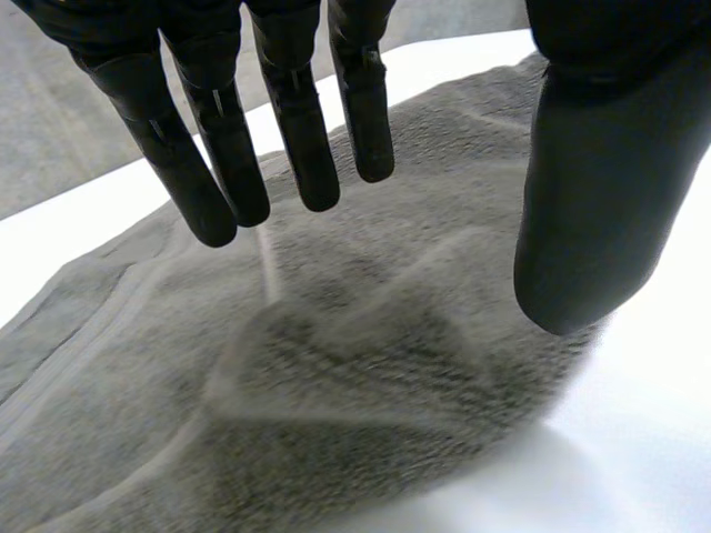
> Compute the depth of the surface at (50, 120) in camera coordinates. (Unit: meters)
0.557 m.
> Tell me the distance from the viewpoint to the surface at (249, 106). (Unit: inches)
28.4 in.
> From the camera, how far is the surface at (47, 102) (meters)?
0.549 m.
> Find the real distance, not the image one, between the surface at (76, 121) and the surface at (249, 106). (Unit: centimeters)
25.6 cm.
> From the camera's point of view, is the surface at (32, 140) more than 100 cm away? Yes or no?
No.
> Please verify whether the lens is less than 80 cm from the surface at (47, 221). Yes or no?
Yes.
